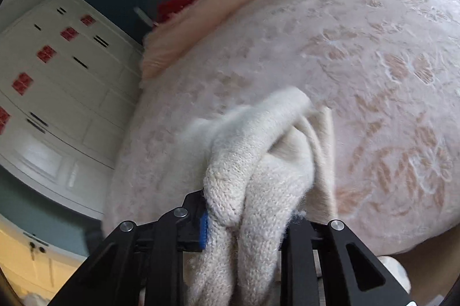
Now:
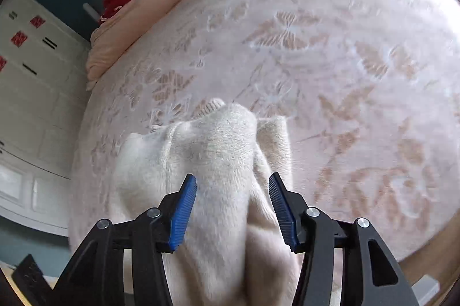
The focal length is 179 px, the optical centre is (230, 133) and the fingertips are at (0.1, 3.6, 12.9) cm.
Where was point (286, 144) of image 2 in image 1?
[330, 127]
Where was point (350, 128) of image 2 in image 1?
[378, 118]
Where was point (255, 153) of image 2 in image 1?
[307, 130]
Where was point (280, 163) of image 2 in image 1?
[326, 139]
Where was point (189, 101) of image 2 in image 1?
[251, 98]
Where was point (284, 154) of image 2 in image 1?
[329, 134]
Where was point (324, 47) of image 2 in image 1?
[360, 57]
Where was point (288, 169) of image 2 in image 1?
[331, 145]
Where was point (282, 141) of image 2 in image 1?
[328, 124]
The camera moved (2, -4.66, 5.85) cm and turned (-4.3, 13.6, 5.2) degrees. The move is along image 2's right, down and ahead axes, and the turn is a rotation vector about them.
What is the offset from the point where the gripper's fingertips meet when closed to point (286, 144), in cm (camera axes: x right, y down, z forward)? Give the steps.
Match in image 1: (330, 127)
Lens distortion: significant, but it mostly cancels in the depth
With the camera's turn undone = (330, 127) rotated by (4.3, -13.6, -5.2) degrees = (279, 108)
Parallax in y = 108 - 144 = -36 px
Pixels from centre = 108 - 133 = -25 px
Depth = (focal length * move down - pixels from centre * move ahead) / parallax = (179 * (-4.66) - (-25) * 5.85) / (-36) = (-834.14 - (-146.25)) / (-36) = -687.89 / (-36) = 19.1 cm
Right of the camera = (x - centre x) * depth / focal length = (286 - 230) * 19.1 / 179 = 6.0 cm
Down from the camera = (y - centre y) * depth / focal length = (144 - 133) * 19.1 / 179 = 1.2 cm
Offset = (right, down, depth) - fingertips = (6.0, 1.2, 19.1) - (0.1, 3.6, 12.9) = (5.9, -2.4, 6.2) cm
Is that point where the fingertips would close? no
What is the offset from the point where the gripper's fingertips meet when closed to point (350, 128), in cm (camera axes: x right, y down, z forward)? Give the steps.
Match in image 1: (378, 118)
Lens distortion: too large to triangulate
Depth by eye: about 16.4 cm
Right of the camera: about 13.1 cm
Down from the camera: about -0.5 cm
Offset = (right, down, depth) - fingertips = (13.1, -0.5, 16.4) - (0.1, 3.6, 12.9) = (13.0, -4.1, 3.5) cm
Is that point where the fingertips would close? no
